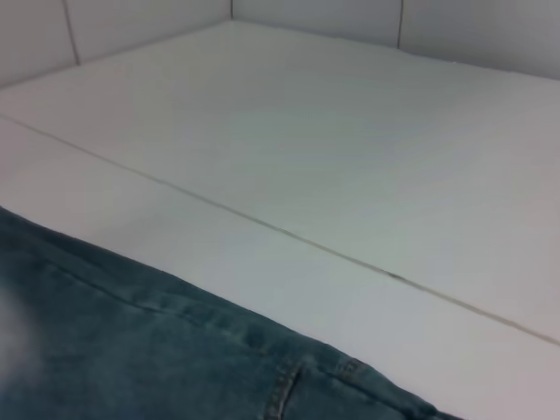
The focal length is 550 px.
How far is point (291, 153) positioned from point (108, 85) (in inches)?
14.24

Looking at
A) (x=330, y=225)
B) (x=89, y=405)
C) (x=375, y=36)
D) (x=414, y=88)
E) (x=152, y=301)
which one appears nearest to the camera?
(x=89, y=405)

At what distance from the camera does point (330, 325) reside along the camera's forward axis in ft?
1.276

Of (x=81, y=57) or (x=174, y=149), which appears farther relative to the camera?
(x=81, y=57)

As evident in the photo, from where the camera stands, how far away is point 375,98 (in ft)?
2.528

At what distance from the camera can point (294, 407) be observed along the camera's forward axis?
0.323m

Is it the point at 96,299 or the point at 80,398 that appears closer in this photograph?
the point at 80,398

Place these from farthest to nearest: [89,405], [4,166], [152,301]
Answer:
1. [4,166]
2. [152,301]
3. [89,405]

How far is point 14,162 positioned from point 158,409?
0.407m

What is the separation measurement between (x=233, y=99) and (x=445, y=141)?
302mm

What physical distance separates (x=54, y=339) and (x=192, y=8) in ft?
2.704

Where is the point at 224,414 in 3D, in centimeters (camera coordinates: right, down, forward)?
(-3.3, 11.9, 32.3)

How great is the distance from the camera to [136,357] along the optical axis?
0.362 m

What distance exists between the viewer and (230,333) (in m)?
0.377

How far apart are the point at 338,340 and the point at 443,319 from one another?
0.256ft

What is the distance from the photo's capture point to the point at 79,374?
35.1cm

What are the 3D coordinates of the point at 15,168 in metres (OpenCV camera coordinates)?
(-0.288, -0.045, 0.608)

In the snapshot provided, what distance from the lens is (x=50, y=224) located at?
0.511 metres

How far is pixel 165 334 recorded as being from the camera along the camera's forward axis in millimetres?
379

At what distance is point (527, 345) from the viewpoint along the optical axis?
36.9cm

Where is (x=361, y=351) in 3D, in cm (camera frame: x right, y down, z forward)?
(5.4, 9.4, 36.7)

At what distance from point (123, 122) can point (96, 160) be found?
11.2 cm

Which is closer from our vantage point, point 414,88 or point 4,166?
point 4,166
